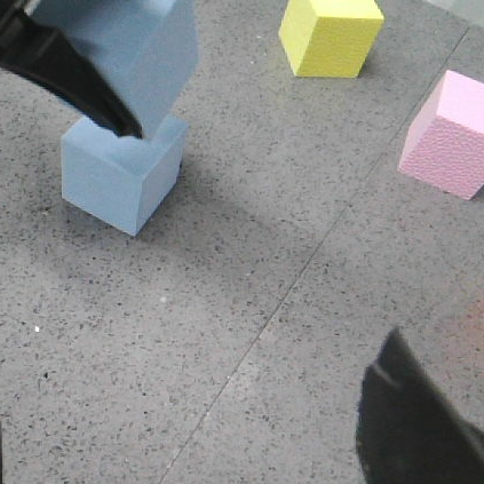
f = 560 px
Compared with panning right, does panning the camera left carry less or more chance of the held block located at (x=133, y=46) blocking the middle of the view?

More

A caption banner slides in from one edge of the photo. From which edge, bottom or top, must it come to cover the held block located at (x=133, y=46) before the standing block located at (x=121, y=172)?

Top

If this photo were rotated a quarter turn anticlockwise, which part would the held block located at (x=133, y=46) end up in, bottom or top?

Bottom

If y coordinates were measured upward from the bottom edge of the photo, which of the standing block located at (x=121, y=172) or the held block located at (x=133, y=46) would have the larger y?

The held block

